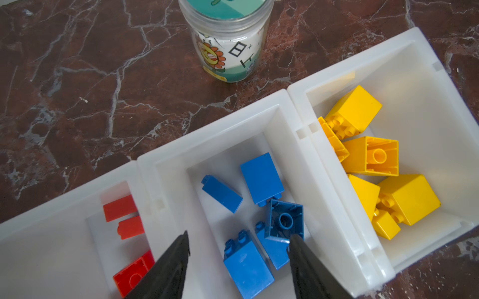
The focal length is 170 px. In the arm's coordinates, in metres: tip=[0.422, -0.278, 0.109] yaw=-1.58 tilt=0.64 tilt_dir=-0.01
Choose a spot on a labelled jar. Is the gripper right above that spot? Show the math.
Labelled jar: at (228, 24)
Where the gripper would land: (237, 212)
Error right in the image ≈ -0.005 m
Error up in the image ≈ 0.146 m
Image right, in the arm's axes = (cos(yaw), sin(yaw)) = (cos(-1.58), sin(-1.58)) = (-0.009, -1.000)
Image up, in the arm's axes = (-sin(yaw), cos(yaw)) = (1.000, -0.009)
Move = error right · image right + error up · image up = -0.005 · (-0.009, -1.000) + 0.146 · (1.000, -0.009) = (0.146, 0.004) m
Goal = tip + move = (0.422, -0.278) + (0.146, 0.004) = (0.568, -0.274) m
Distance to move = √(0.146² + 0.004²) = 0.146 m
Lined up (within 0.02 m)? 0.146 ≥ 0.02, so no
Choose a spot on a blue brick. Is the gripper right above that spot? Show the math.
Blue brick: at (215, 188)
Where the gripper would land: (237, 212)
Error right in the image ≈ -0.020 m
Error up in the image ≈ 0.027 m
Image right, in the arm's axes = (cos(yaw), sin(yaw)) = (cos(-1.58), sin(-1.58)) = (-0.009, -1.000)
Image up, in the arm's axes = (-sin(yaw), cos(yaw)) = (1.000, -0.009)
Move = error right · image right + error up · image up = -0.020 · (-0.009, -1.000) + 0.027 · (1.000, -0.009) = (0.027, 0.020) m
Goal = tip + move = (0.422, -0.278) + (0.027, 0.020) = (0.449, -0.258) m
Distance to move = √(0.027² + 0.020²) = 0.034 m
Lined up (within 0.02 m)? 0.034 ≥ 0.02, so no
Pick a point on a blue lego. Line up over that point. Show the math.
Blue lego: at (260, 173)
Where the gripper would land: (237, 212)
Error right in the image ≈ 0.023 m
Error up in the image ≈ 0.039 m
Image right, in the arm's axes = (cos(yaw), sin(yaw)) = (cos(-1.58), sin(-1.58)) = (-0.009, -1.000)
Image up, in the arm's axes = (-sin(yaw), cos(yaw)) = (1.000, -0.009)
Move = error right · image right + error up · image up = 0.023 · (-0.009, -1.000) + 0.039 · (1.000, -0.009) = (0.039, -0.023) m
Goal = tip + move = (0.422, -0.278) + (0.039, -0.023) = (0.461, -0.301) m
Distance to move = √(0.039² + (-0.023)²) = 0.045 m
Lined up before the move (within 0.02 m)? 0.045 ≥ 0.02, so no
